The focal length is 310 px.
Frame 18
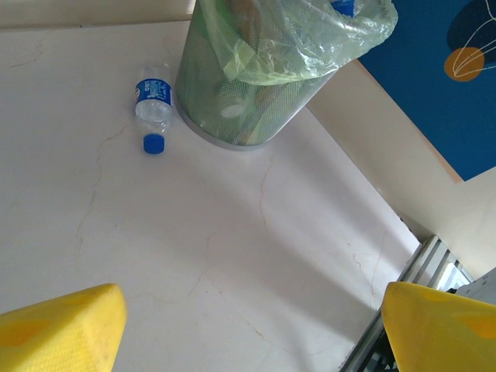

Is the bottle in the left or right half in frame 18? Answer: Left
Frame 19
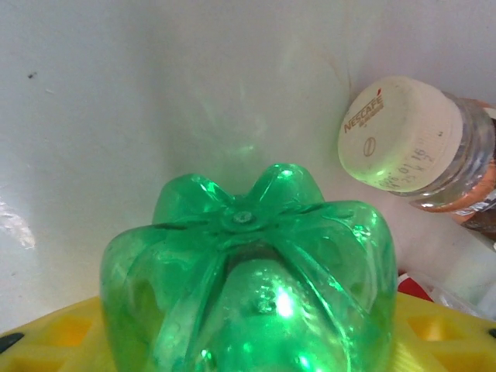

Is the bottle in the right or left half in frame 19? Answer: Right
